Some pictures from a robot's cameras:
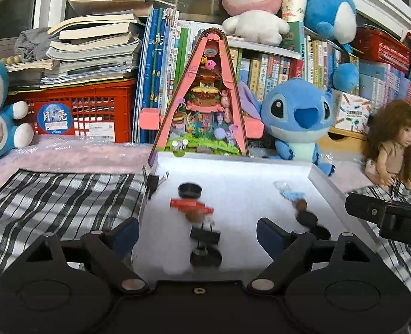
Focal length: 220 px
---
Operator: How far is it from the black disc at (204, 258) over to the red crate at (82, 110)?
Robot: 383 mm.
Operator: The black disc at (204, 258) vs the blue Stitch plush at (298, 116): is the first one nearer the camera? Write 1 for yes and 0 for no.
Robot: 1
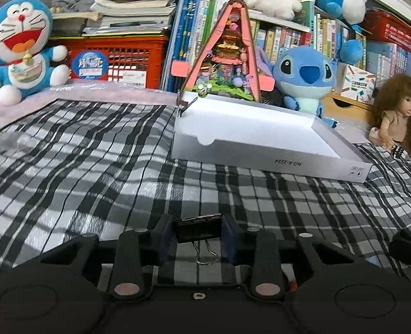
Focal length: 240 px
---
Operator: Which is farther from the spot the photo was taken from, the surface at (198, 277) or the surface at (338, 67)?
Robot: The surface at (338, 67).
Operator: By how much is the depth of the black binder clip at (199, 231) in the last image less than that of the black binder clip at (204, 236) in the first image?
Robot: 84 mm.
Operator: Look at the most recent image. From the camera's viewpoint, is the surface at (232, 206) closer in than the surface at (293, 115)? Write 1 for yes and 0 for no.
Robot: 1
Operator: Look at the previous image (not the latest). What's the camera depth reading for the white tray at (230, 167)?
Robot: 372 mm.
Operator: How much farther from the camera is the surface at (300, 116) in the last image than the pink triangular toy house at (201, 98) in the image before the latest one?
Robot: 133 mm.
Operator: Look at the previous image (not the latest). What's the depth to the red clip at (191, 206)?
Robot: 278 mm.
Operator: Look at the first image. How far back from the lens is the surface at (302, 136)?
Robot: 375 mm.
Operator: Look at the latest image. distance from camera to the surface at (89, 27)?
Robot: 452 mm.
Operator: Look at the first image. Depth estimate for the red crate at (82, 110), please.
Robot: 403 mm.
